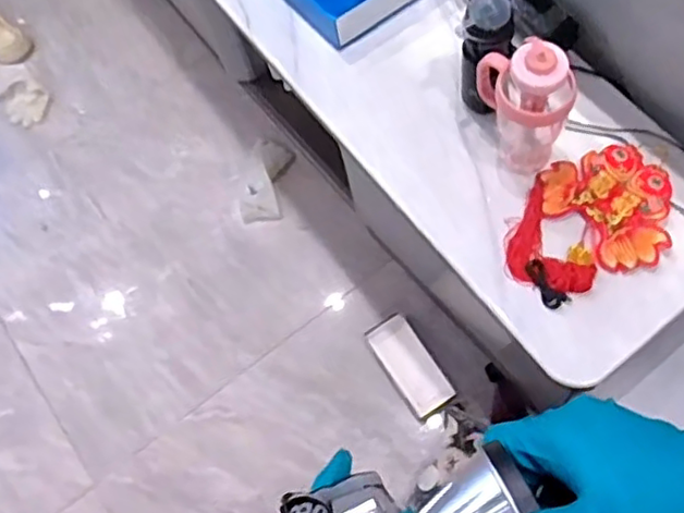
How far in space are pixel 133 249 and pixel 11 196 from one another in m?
0.364

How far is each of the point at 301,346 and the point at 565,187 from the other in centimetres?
78.9

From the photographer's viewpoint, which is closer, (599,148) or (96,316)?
(599,148)

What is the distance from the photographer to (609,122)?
102.5 cm

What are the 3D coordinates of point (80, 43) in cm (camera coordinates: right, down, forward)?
(-71.3, -59.8, 201.3)

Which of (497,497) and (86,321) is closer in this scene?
(497,497)

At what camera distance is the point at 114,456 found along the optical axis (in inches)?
60.02

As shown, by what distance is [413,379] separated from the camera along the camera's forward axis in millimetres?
1495

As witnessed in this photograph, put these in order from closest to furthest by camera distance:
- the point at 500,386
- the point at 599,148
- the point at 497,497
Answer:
the point at 497,497, the point at 599,148, the point at 500,386

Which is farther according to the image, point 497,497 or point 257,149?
point 257,149

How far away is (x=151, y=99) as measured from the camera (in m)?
1.888

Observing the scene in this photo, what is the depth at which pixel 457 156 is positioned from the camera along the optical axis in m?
1.027

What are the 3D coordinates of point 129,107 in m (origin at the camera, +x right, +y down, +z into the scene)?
(-0.547, -0.397, 1.897)

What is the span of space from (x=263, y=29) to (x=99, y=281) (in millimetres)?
807

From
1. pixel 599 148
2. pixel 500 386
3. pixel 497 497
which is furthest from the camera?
pixel 500 386

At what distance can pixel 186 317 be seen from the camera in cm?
162.0

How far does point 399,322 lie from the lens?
152.9cm

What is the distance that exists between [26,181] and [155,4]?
1.933ft

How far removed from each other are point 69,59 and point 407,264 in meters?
1.195

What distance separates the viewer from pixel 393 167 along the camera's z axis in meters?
1.042

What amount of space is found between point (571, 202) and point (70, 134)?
4.609ft

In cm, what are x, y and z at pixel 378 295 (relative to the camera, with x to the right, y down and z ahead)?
(9.9, 9.5, 171.7)

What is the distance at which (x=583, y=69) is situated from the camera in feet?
3.389
